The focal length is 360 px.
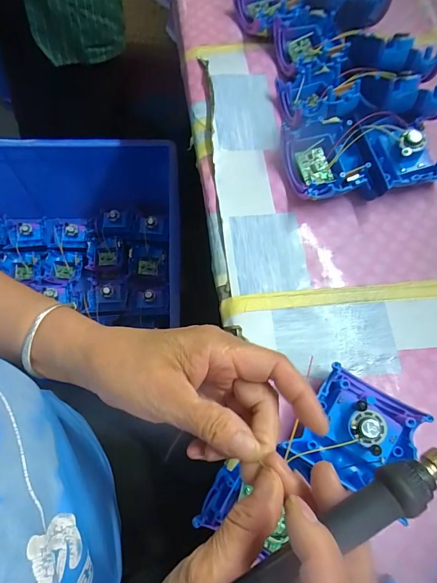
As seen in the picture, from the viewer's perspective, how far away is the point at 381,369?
12.59 inches

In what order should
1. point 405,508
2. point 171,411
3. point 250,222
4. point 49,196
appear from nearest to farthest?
point 405,508 → point 171,411 → point 250,222 → point 49,196

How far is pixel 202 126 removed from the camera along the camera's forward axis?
0.415 m

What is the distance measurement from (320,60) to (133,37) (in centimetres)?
57.0

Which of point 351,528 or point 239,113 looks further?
point 239,113

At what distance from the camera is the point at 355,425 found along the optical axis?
0.867 ft

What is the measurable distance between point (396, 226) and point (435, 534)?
276mm

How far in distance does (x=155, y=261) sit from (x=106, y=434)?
44.7cm

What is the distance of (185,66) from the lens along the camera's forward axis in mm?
461

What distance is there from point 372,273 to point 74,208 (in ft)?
2.188

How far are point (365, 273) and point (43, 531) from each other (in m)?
0.335

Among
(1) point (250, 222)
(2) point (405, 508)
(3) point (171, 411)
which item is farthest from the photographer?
(1) point (250, 222)

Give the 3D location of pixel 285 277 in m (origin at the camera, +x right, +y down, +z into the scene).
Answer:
(0.064, -0.013, 0.349)

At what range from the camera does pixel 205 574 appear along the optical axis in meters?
0.160

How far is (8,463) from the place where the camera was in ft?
0.653

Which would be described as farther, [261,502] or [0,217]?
[0,217]

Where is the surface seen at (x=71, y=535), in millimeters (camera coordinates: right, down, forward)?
(-103, 171, 237)

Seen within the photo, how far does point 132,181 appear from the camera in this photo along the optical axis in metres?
0.733

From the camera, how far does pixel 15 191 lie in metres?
0.755

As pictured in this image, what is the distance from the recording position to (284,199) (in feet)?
1.255

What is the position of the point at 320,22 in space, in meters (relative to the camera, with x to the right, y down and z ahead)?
(0.118, -0.312, 0.441)

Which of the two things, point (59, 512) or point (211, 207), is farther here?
point (211, 207)

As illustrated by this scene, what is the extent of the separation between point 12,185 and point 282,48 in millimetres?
584
